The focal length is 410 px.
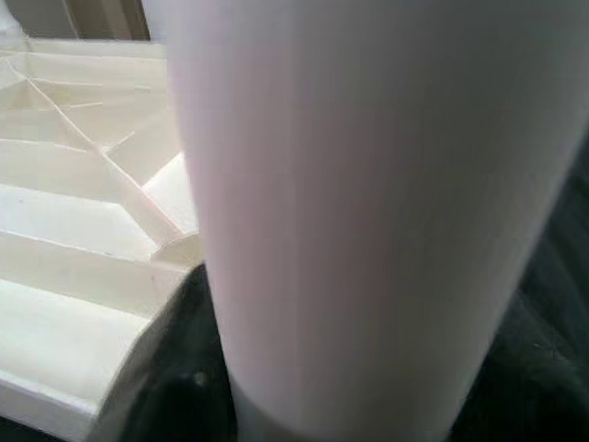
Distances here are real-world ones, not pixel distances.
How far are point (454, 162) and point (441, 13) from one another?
1.5cm

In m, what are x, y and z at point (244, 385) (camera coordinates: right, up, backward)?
(-0.007, -0.024, -0.059)

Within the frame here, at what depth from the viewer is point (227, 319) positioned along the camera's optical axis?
0.187ft

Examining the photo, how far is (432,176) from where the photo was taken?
44 millimetres

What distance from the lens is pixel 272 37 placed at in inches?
1.61

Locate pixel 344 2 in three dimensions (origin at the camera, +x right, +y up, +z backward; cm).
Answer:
(0.5, 2.0, -3.8)

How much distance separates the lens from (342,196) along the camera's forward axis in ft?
0.151

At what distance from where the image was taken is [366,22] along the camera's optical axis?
38mm

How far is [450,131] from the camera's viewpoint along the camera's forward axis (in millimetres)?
42

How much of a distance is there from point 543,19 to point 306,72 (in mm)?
23

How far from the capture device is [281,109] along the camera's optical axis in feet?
0.144

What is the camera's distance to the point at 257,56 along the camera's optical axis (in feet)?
0.140

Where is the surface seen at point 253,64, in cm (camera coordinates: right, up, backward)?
(-0.4, 1.7, -4.3)

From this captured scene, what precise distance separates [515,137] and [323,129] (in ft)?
0.069

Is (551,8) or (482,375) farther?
(482,375)

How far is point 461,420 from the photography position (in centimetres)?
6.1

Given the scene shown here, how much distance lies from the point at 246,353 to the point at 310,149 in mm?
30
